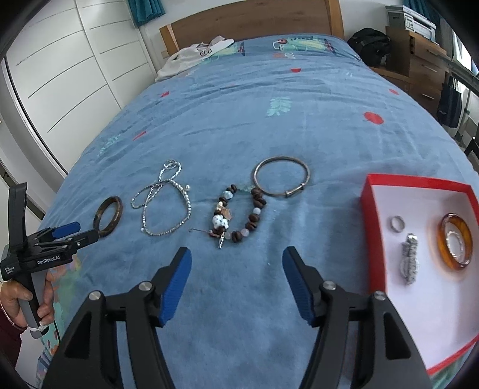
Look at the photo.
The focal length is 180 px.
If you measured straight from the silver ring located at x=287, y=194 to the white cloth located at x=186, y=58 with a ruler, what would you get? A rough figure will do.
Straight line: 132 cm.
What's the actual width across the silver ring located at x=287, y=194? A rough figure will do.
I'd put it at 7 cm.
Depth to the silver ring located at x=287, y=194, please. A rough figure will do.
Approximately 20 cm.
